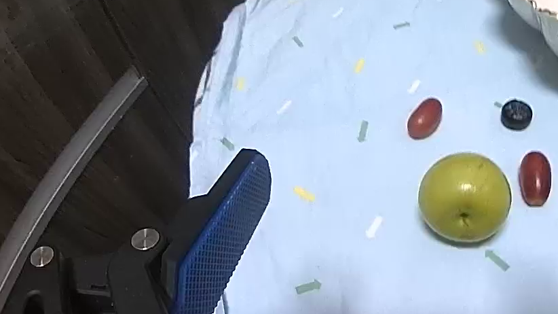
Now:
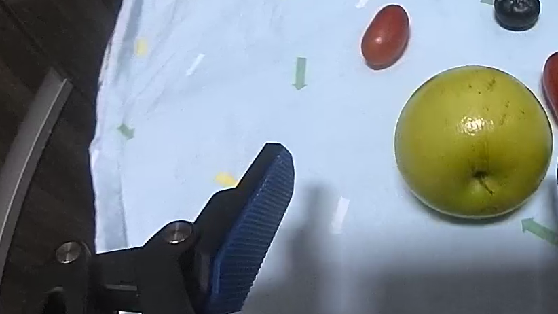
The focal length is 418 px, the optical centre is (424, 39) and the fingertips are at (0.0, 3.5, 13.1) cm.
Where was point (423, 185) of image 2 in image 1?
[430, 216]
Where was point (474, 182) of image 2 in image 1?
[460, 219]
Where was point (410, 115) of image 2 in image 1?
[430, 175]
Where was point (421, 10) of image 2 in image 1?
[451, 104]
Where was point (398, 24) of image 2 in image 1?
[434, 112]
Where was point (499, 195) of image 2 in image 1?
[473, 229]
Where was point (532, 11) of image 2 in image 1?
[525, 119]
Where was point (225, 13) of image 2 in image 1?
[310, 74]
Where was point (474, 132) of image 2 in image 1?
[464, 190]
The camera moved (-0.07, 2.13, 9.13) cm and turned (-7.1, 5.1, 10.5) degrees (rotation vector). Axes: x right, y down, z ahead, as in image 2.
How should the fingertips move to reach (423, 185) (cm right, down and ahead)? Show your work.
Same point in image 1: (430, 216)
Lens distortion: too large to triangulate
Depth ~ 11.2 cm
Right of the camera ~ 0.0 cm
Down from the camera ~ 4.1 cm
Offset = (right, down, depth) - fingertips = (0.0, 4.1, 11.2) - (0.0, 3.5, 13.1) = (0.0, 0.6, -1.9) cm
Between the fingers? yes
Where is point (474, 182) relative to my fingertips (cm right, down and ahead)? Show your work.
Same point in image 1: (460, 219)
Lens distortion: too large to triangulate
Depth ~ 11.1 cm
Right of the camera ~ 1.4 cm
Down from the camera ~ 4.0 cm
Offset = (right, down, depth) - fingertips = (1.4, 4.0, 11.1) - (0.0, 3.5, 13.1) = (1.4, 0.5, -2.0) cm
Between the fingers? yes
